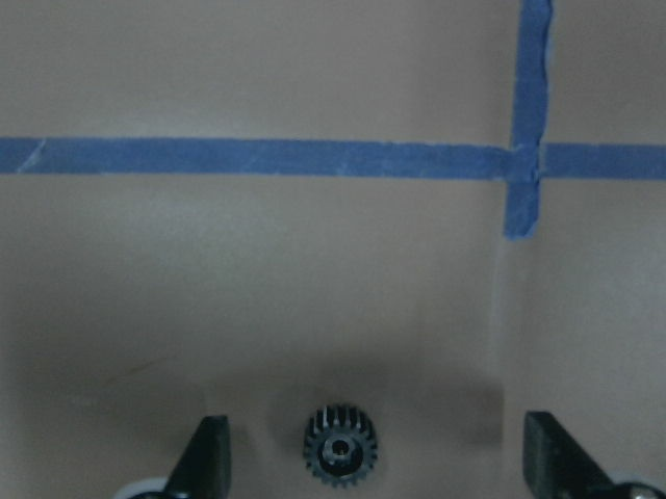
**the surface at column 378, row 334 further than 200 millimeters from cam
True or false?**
False

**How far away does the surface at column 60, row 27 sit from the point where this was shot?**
132 millimeters

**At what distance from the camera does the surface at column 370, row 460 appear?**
142 millimeters

